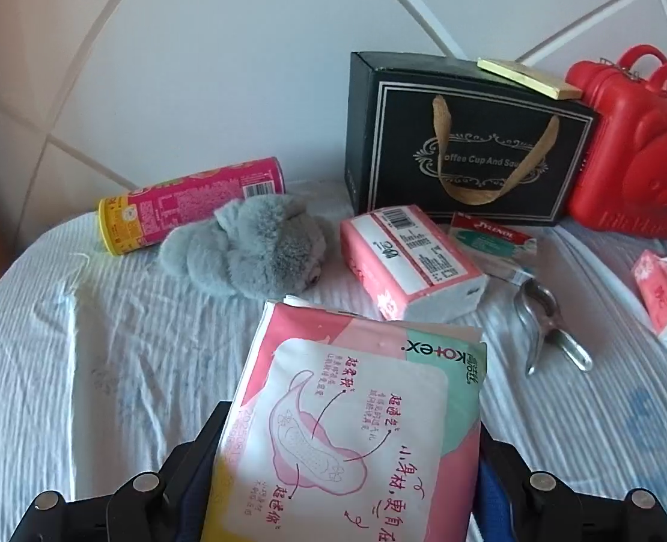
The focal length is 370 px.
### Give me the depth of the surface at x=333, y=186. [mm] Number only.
483

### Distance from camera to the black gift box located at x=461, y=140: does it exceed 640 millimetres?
Nope.

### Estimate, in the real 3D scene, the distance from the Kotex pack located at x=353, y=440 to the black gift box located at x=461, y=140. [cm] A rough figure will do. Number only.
35

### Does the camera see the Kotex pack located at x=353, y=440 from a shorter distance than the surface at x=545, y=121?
Yep.

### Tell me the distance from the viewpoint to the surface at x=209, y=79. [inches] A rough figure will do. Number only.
15

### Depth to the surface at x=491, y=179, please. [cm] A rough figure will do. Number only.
39

